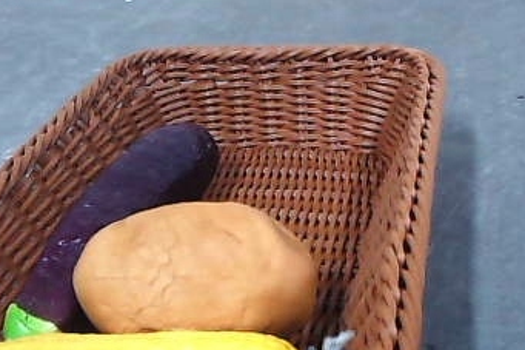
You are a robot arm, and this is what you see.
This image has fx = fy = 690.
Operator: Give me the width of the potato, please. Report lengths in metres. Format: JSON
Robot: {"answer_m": 0.047}
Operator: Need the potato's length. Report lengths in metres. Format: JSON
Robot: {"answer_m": 0.088}
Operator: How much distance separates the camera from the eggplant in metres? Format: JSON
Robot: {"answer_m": 0.333}
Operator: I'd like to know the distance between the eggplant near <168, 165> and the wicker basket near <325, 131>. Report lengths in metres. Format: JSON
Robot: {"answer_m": 0.109}
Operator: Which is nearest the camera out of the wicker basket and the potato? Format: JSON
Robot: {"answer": "potato"}
